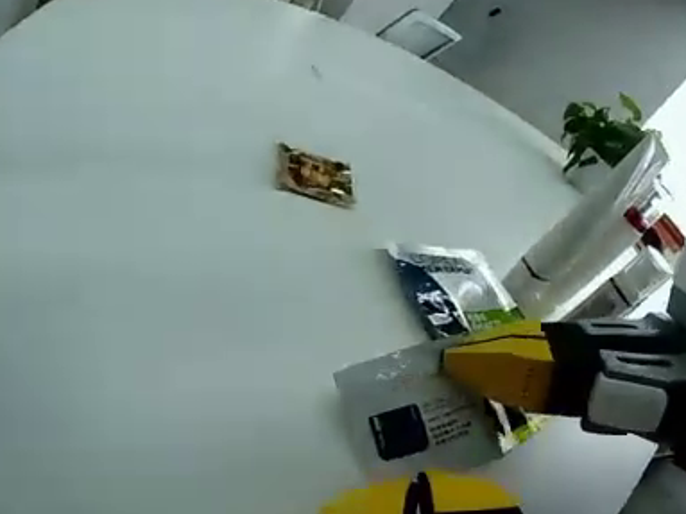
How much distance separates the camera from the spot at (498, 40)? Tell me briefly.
I'd say 2785 millimeters.

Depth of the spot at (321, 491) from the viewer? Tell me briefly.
133 millimeters or so.

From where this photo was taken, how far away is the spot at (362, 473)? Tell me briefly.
145 millimeters, roughly.

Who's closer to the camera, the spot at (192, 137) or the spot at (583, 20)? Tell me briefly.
It looks like the spot at (192, 137) is nearer.

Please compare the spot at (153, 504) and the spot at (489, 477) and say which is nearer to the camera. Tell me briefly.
It looks like the spot at (153, 504) is nearer.

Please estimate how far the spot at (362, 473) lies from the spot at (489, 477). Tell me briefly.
roughly 78 millimeters

